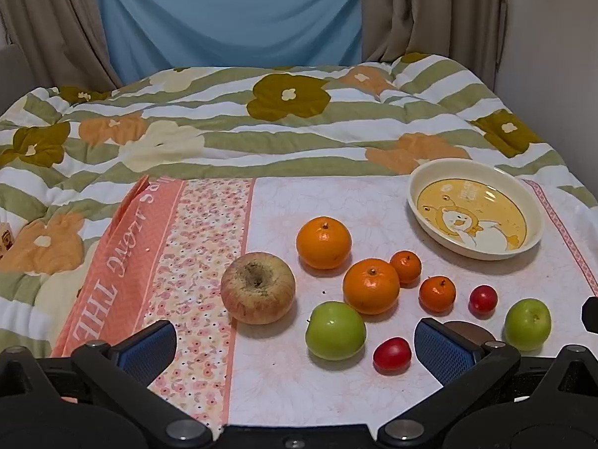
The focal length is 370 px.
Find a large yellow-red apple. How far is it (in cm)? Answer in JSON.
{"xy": [258, 284], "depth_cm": 34.4}
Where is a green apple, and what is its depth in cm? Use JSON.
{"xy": [336, 329], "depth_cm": 31.7}
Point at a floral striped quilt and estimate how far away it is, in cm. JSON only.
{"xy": [71, 150], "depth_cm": 95.7}
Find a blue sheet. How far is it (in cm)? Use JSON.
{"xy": [264, 4], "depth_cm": 136.4}
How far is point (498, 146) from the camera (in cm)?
92.6
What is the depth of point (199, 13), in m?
1.362
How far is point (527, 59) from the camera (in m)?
1.132
